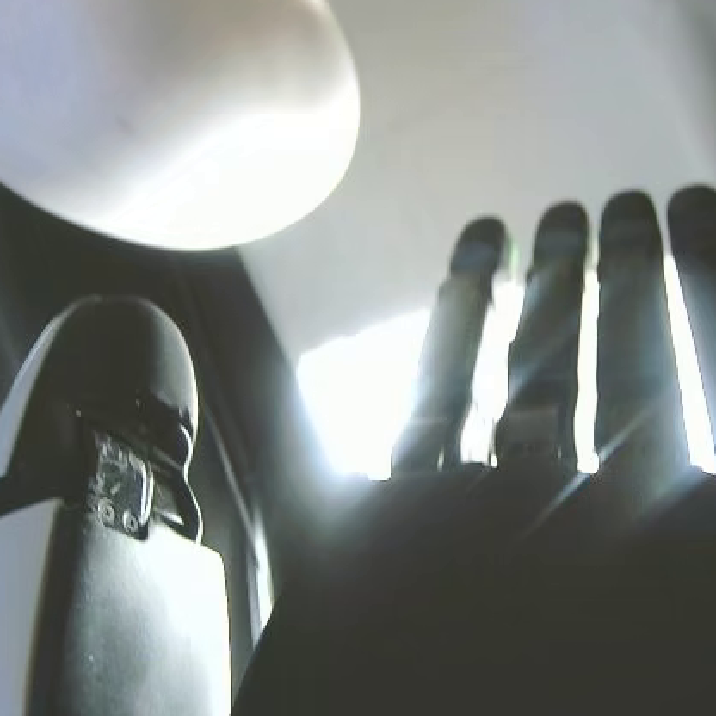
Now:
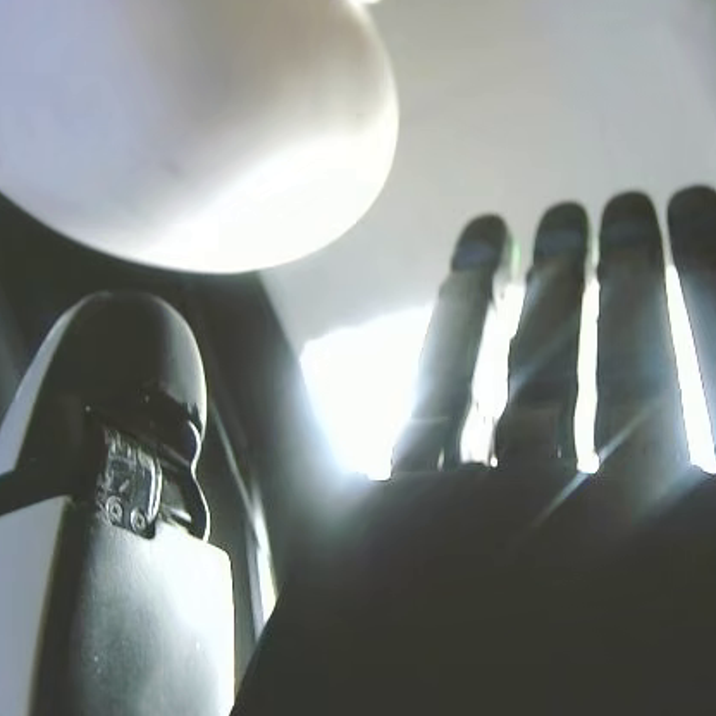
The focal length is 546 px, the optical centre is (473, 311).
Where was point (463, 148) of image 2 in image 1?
[446, 153]
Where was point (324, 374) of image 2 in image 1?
[320, 383]
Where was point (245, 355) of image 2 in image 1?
[243, 366]
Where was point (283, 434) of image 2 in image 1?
[281, 446]
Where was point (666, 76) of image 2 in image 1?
[637, 75]
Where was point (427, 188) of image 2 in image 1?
[413, 193]
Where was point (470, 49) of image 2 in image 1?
[448, 57]
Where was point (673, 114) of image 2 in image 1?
[647, 112]
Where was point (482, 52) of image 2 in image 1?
[460, 60]
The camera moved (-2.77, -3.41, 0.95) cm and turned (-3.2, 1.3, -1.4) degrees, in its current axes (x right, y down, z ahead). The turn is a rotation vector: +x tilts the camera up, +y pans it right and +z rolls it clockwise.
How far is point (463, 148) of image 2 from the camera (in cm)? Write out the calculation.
Same point in image 1: (446, 153)
Lens distortion: small
With the camera's turn undone = (446, 153) rotated by (3.2, -1.3, 1.4) degrees = (437, 118)
Disparity in y = 118 − 148 = -30 px
Pixels from centre = 118 − 311 = -193 px
Depth = (focal length × move down − pixels from centre × move ahead) / disparity = (546 × (-3.41) − (-193) × 0.95) / (-30) = (-1861.86 − (-183.35)) / (-30) = -1678.51 / (-30) = 56.0 cm
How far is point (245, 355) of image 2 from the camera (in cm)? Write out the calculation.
Same point in image 1: (243, 366)
Lens distortion: small
With the camera's turn undone = (243, 366) rotated by (3.2, -1.3, 1.4) degrees = (228, 330)
Disparity in y = 330 − 355 = -25 px
Pixels from centre = 330 − 311 = 19 px
Depth = (focal length × move down − pixels from centre × move ahead) / disparity = (546 × (-3.41) − 19 × 0.95) / (-25) = (-1861.86 − 18.05) / (-25) = -1879.91 / (-25) = 75.2 cm
